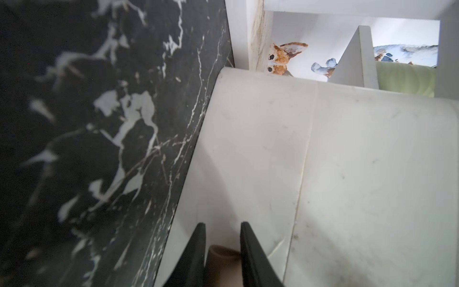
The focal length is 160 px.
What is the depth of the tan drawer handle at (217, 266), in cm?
8.0
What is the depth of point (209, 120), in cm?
12.4
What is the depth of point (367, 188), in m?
0.091
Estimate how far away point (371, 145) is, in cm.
9.6
